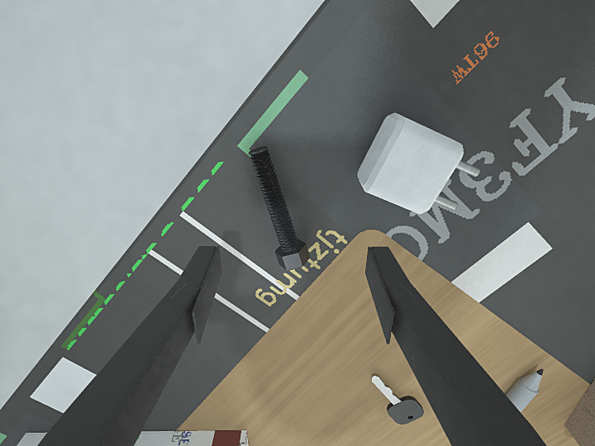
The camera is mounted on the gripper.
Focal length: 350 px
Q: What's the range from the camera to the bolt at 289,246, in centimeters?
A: 18.6 cm
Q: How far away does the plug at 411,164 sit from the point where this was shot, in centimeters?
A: 15.4 cm
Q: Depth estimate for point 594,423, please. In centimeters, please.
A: 24.2 cm
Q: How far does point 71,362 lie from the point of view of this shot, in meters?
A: 0.236 m
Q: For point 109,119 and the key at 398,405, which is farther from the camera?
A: Point 109,119
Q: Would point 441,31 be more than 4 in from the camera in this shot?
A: Yes
